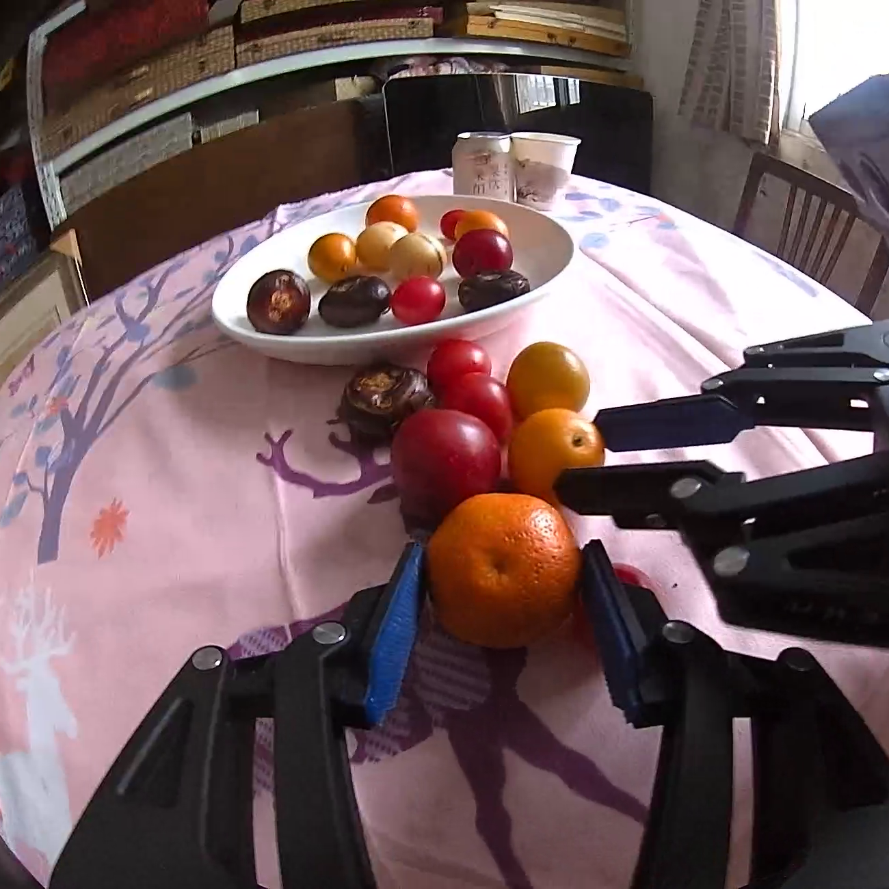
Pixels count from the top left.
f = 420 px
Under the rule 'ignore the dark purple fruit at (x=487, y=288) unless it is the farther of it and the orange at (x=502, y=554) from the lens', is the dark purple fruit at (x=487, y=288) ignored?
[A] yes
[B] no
B
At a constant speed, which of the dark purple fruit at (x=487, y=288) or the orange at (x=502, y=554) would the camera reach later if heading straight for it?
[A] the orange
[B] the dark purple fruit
B
